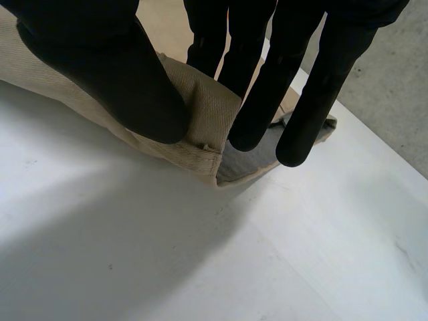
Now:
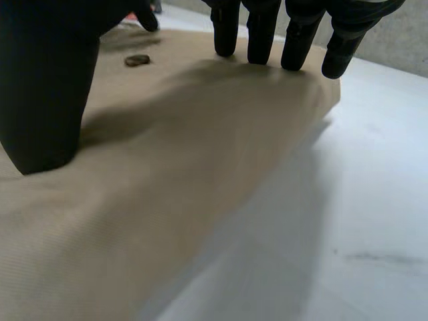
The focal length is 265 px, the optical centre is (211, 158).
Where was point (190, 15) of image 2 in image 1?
out of view
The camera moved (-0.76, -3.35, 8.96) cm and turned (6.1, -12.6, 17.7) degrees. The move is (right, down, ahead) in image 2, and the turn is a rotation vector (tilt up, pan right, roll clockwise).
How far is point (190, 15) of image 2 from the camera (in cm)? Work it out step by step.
In image 1: out of view, so can't triangulate
Depth ≈ 67.6 cm
